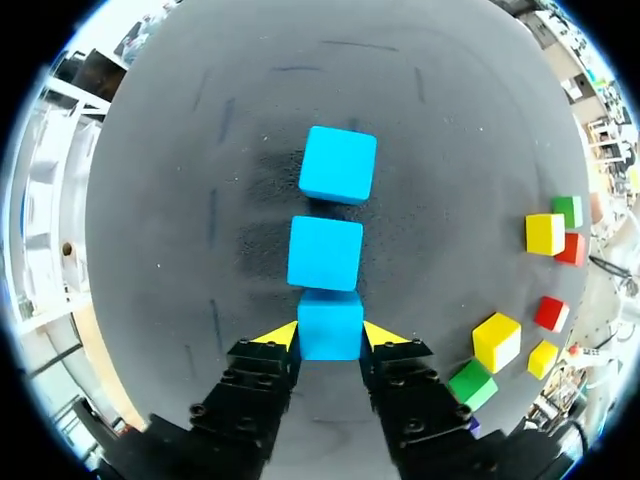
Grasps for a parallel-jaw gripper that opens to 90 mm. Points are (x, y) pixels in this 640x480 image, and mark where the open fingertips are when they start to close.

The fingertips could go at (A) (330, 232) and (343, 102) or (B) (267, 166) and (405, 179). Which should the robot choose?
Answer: B

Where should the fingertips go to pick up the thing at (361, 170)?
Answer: [[287, 171], [385, 180]]

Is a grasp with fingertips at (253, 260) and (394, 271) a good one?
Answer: Yes

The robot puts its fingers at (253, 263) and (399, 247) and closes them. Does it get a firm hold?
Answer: Yes

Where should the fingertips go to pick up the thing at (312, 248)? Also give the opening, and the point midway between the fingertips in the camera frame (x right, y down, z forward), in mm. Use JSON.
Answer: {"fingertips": [[276, 242], [374, 254]], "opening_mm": 53, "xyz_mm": [-2, 2, 110]}

